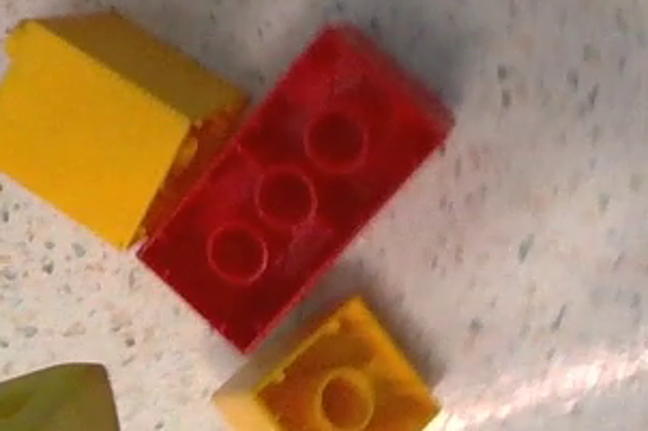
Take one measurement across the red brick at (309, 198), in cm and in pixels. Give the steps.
Actual size: about 3.2 cm
Edges: (234, 132), (353, 237)
Apparent size = sqrt((353 - 234)^2 + (237 - 132)^2) = 159 px
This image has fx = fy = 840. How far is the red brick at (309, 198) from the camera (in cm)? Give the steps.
Distance = focal length * actual size / apparent size = 840 * 3.2 / 159 = 16.9 cm
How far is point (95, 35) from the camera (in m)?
0.172
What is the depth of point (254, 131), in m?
0.167
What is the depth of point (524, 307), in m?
0.182
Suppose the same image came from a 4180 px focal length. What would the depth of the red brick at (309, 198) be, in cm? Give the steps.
Distance = focal length * actual size / apparent size = 4180 * 3.2 / 159 = 84.1 cm
